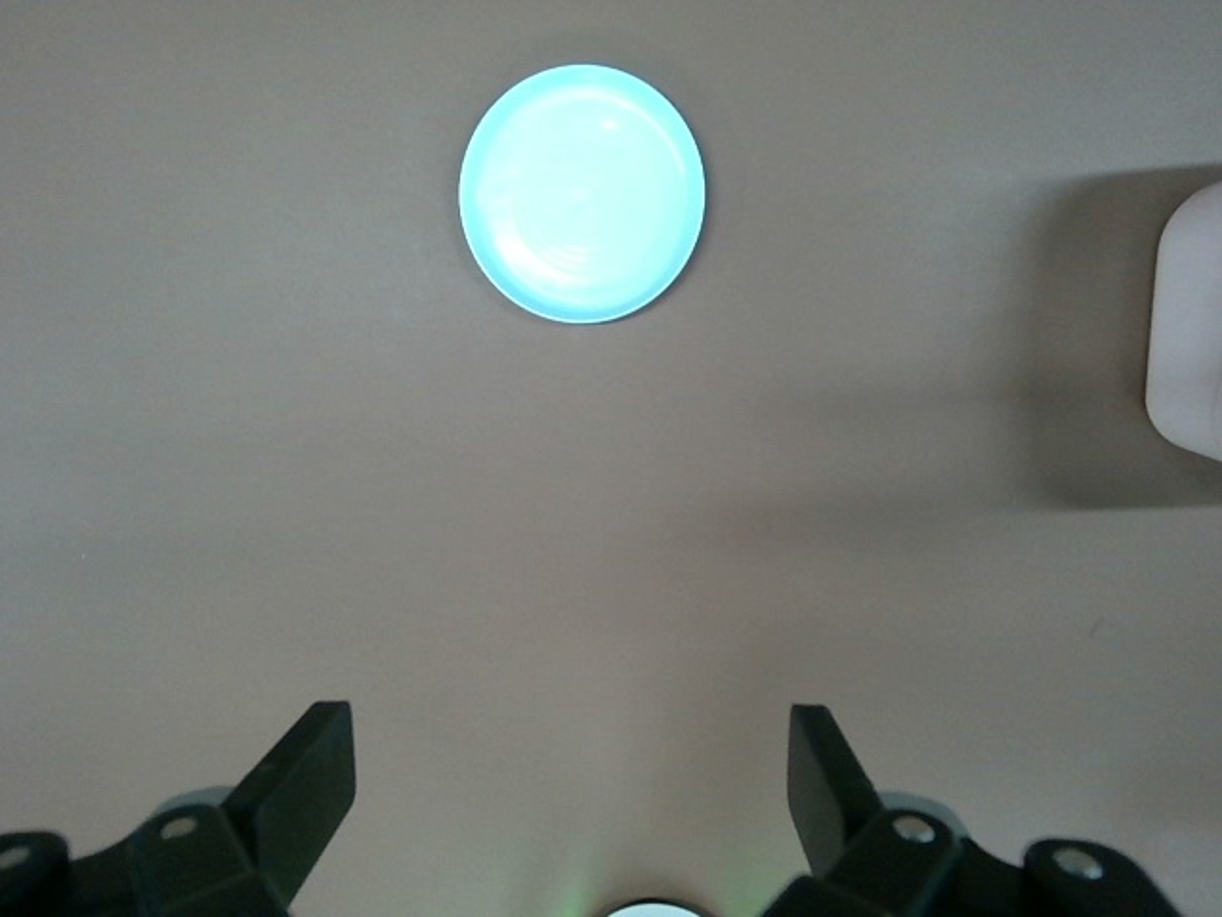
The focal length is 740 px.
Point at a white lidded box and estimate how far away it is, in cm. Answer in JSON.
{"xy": [1188, 323], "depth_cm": 50.5}
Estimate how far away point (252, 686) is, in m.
0.672
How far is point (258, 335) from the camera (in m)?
0.607
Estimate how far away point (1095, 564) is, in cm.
60.1
